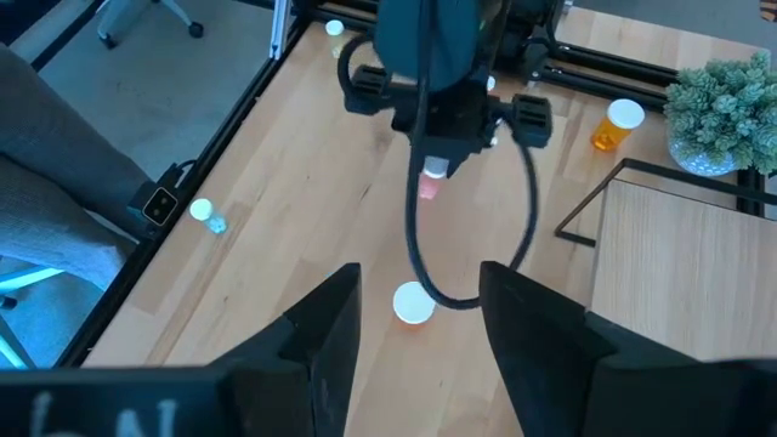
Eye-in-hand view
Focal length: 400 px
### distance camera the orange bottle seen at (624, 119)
52.1 cm

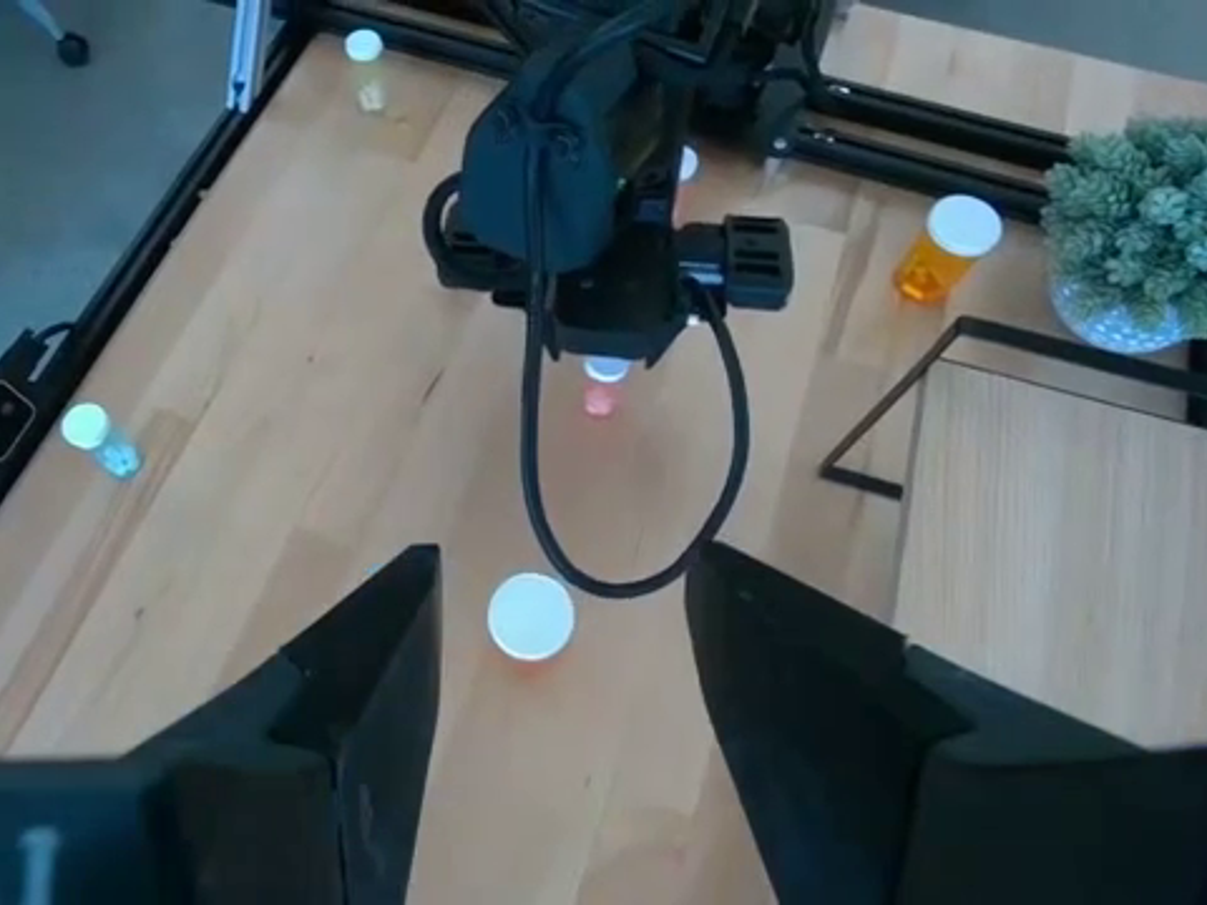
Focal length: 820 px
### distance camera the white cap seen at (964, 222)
53.0 cm

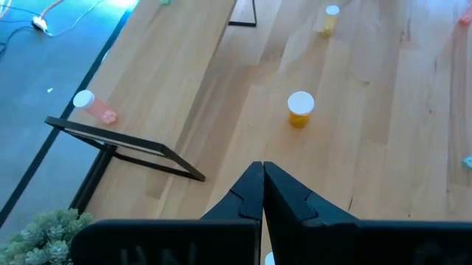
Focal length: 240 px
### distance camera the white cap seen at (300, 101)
41.7 cm

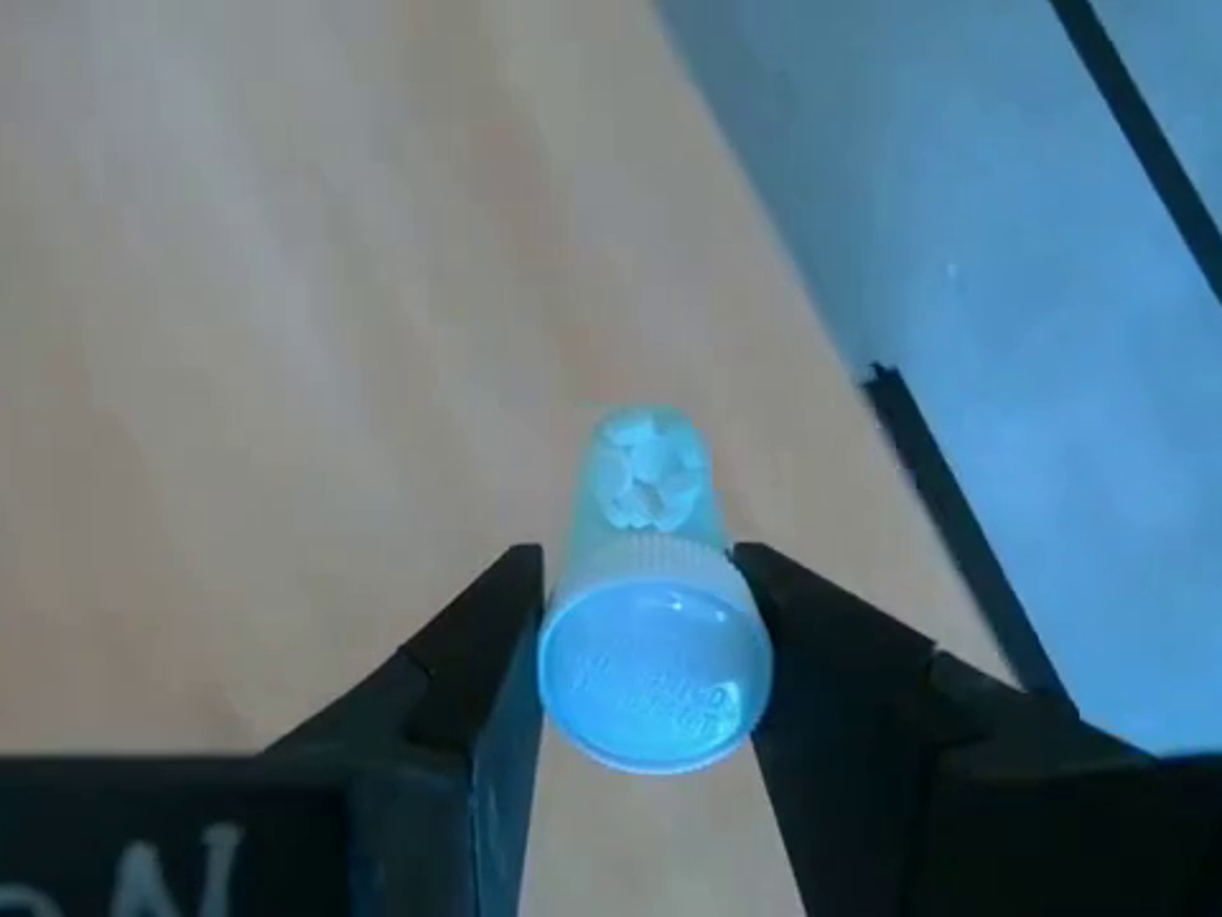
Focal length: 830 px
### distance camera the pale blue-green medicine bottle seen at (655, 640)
8.7 cm

